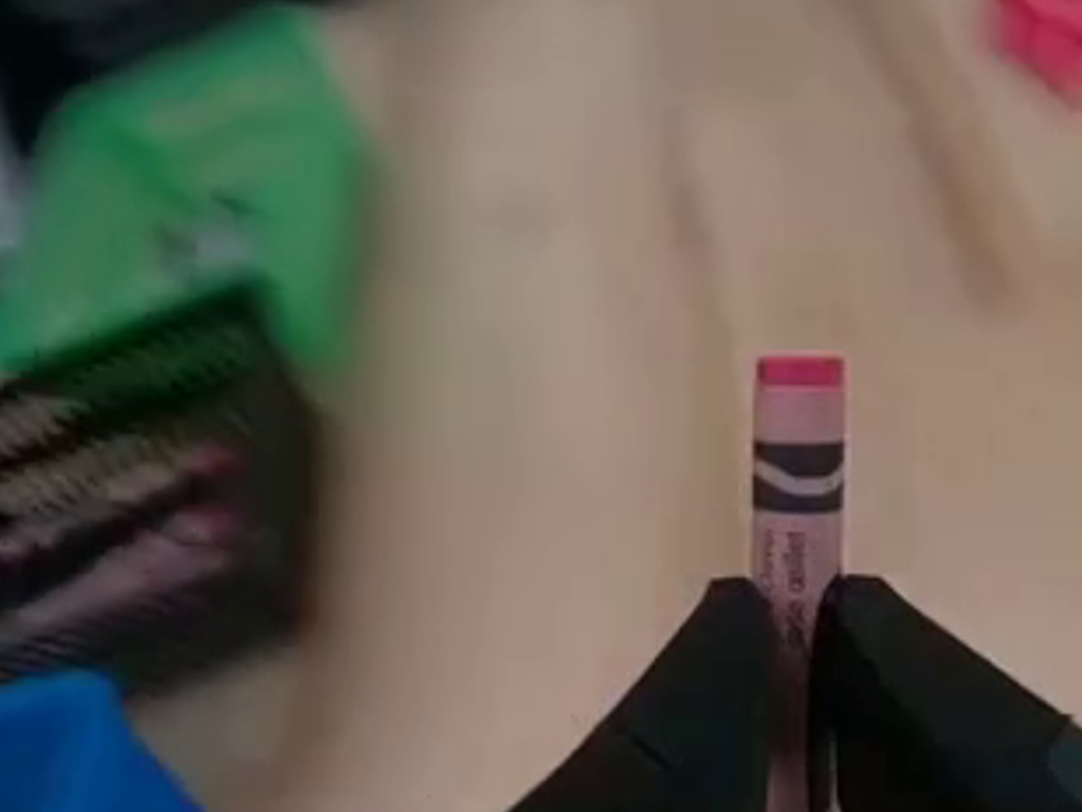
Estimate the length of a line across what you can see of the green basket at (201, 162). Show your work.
Actual span ≈ 12.1 cm
Edge pixels: (34, 187), (363, 197)
Span in pixels = √((363 − 34)² + (197 − 187)²) = 329 px
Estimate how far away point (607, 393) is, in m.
0.337
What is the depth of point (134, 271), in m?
0.443
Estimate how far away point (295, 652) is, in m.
0.319
